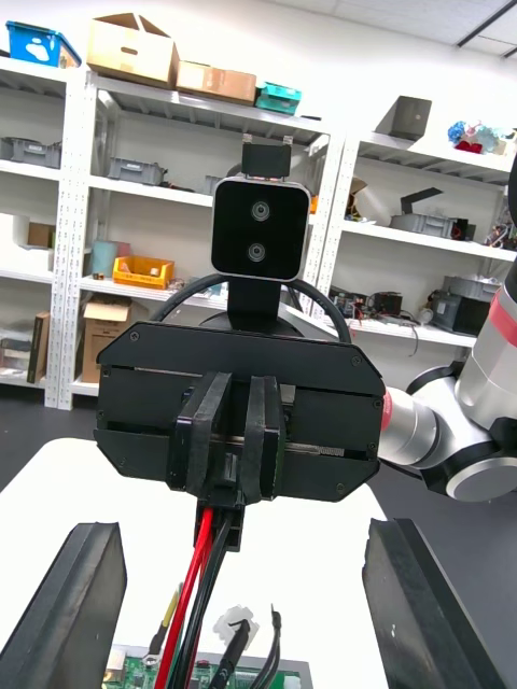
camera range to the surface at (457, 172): 2.7 m.
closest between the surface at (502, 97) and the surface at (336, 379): The surface at (336, 379).
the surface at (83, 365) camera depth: 2.5 m.
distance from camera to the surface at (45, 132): 2.3 m.
